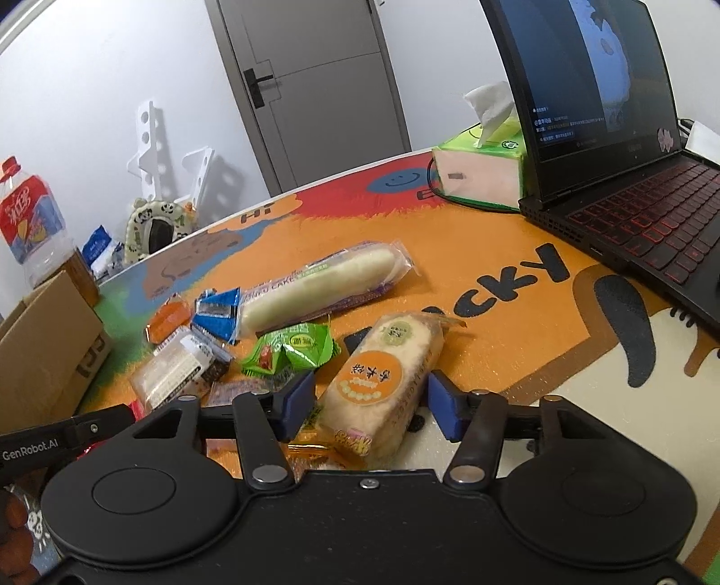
Operator: Guess how far the surface at 551,75 is from the lens. (in centimeters)
Robot: Roughly 20.6 cm
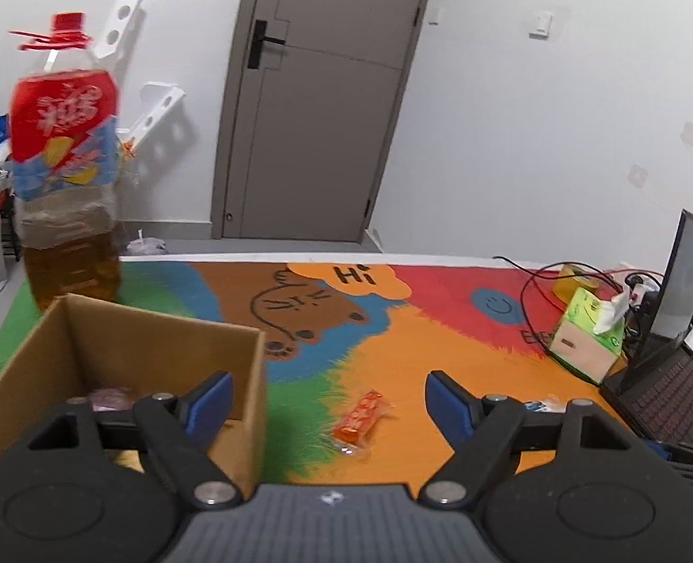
Operator: Guess how far the surface at 313,67 is from the lens. (in centimeters)
Robot: Roughly 164.7 cm
